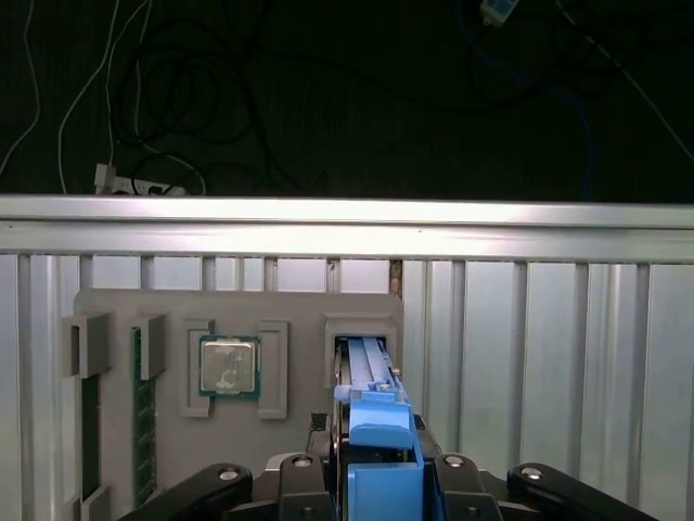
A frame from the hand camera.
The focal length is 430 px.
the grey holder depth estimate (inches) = 11
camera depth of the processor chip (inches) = 10
